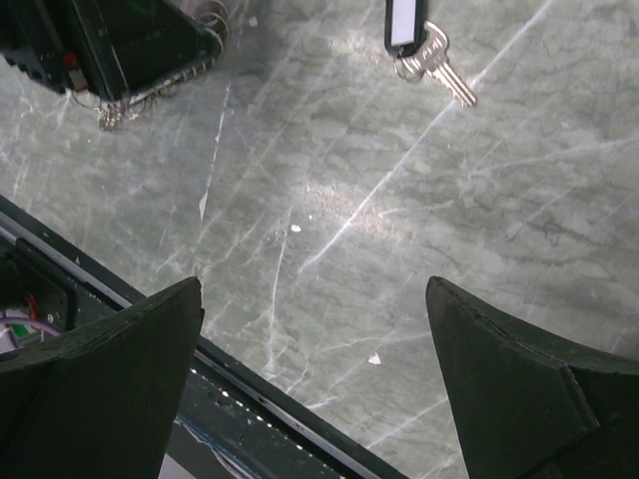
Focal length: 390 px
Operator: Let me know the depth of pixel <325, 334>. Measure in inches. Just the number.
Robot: 11.3
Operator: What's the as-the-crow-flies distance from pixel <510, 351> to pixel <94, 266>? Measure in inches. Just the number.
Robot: 17.0
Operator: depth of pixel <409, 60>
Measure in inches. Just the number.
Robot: 8.7
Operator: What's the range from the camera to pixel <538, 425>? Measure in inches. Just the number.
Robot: 2.8
